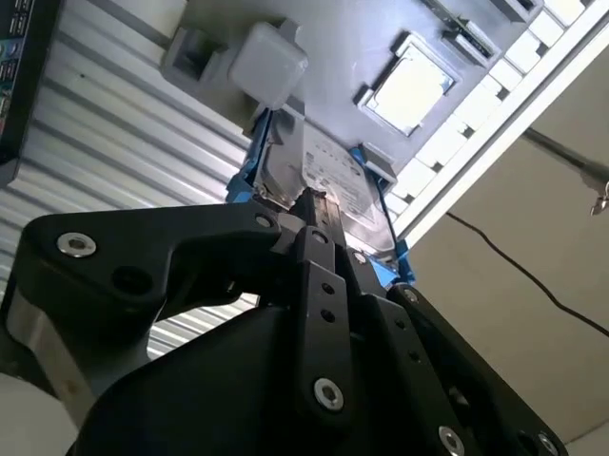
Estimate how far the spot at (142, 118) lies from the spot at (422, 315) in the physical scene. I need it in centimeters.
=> My estimate is 29.7 centimeters.
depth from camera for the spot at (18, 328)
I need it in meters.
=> Close to 0.074 meters.
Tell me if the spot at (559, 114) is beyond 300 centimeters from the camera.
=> no
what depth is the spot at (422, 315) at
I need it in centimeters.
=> Approximately 10.9 centimeters.
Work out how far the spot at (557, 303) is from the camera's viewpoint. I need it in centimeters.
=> The depth is 159.4 centimeters.
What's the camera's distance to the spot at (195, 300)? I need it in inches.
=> About 3.9 inches.
